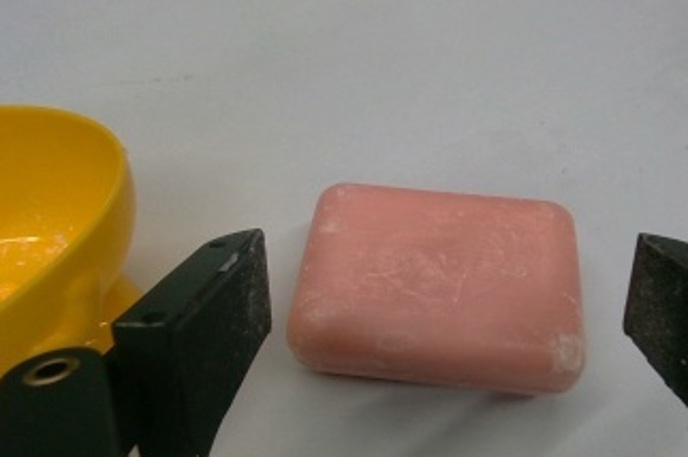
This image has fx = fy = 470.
Someone directly behind the camera, looking where it looks, wants to face the yellow dish located at [41, 188]. Should they turn left or right? Answer: left
Should a rope on the yellow dish located at [41, 188] be pulled rightwards to centre it in the frame? Answer: yes
